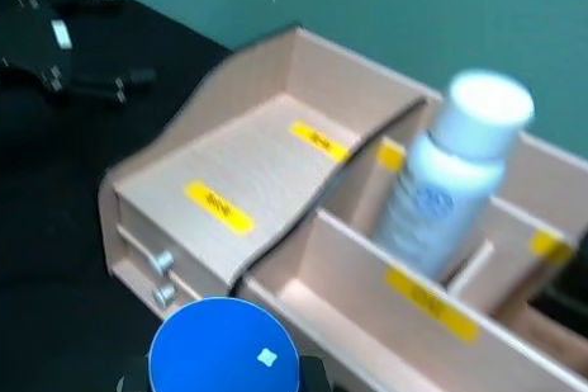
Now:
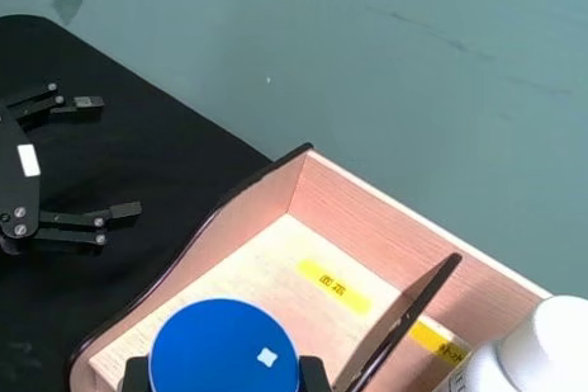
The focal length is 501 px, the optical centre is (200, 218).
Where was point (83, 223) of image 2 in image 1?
[106, 83]
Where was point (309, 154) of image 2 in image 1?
[299, 31]
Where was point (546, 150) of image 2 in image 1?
[520, 30]
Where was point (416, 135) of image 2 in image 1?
[406, 33]
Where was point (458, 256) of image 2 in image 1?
[424, 102]
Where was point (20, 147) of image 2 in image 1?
[55, 24]
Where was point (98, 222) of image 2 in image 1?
[118, 82]
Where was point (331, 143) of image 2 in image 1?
hidden
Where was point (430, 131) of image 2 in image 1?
[418, 27]
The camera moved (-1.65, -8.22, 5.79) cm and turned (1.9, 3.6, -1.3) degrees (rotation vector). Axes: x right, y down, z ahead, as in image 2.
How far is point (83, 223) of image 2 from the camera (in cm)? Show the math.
Match in image 1: (106, 83)
Lens distortion: small
Corrected for the turn = (106, 83) rotated by (-1.9, -3.6, 1.3) degrees = (77, 97)
Disparity in y = 97 - 223 = -126 px
Pixels from centre = 97 - 218 = -121 px
Depth = (focal length * move down - pixels from centre * move ahead) / disparity = (501 * (-8.22) - (-121) * 5.79) / (-126) = (-4118.22 - (-700.59)) / (-126) = -3417.63 / (-126) = 27.1 cm
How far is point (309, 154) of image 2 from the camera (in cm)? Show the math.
Match in image 1: (299, 31)
Lens distortion: small
Corrected for the turn = (299, 31) rotated by (-1.9, -3.6, 1.3) degrees = (270, 53)
Disparity in y = 53 - 154 = -101 px
Pixels from centre = 53 - 218 = -165 px
Depth = (focal length * move down - pixels from centre * move ahead) / disparity = (501 * (-8.22) - (-165) * 5.79) / (-101) = (-4118.22 - (-955.35)) / (-101) = -3162.87 / (-101) = 31.3 cm
